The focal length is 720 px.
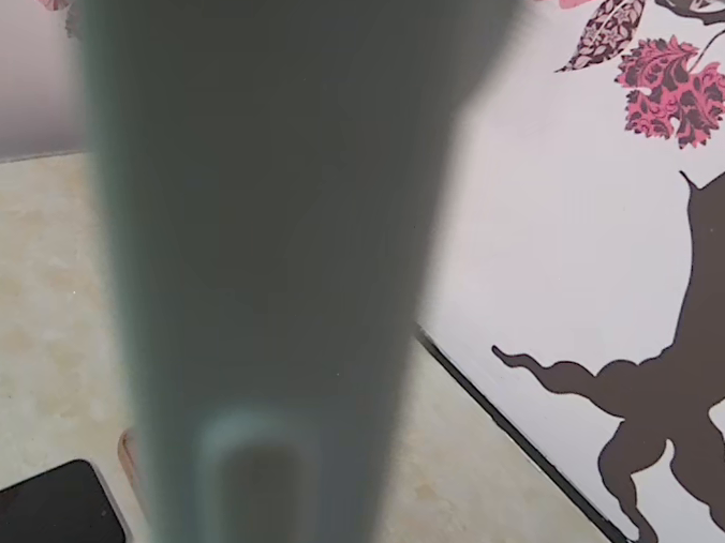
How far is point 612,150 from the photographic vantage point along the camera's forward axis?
63.6 cm

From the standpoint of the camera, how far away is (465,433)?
0.682m

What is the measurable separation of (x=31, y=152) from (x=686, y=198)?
67.2 cm

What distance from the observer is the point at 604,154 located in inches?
25.28

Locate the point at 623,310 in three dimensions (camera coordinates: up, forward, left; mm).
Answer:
(-22, 666, -214)

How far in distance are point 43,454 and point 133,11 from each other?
53.6cm

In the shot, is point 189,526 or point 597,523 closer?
point 189,526

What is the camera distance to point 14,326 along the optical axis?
569mm

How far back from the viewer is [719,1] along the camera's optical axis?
551 mm

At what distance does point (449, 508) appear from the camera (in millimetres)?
615

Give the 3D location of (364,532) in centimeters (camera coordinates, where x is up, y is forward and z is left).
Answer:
(-1.7, 5.7, 0.0)

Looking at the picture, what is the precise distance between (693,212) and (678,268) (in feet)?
0.147

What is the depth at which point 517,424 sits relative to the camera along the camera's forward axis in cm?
74.0

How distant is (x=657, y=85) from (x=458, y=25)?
622mm

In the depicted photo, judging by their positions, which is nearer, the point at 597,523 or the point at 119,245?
the point at 119,245

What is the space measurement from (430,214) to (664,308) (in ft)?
2.127

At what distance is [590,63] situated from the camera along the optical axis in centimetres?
62.7

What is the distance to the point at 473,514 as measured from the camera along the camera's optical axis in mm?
620

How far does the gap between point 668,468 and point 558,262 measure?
171 millimetres

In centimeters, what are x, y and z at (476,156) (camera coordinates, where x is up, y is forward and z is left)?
(11.0, 72.0, -10.7)
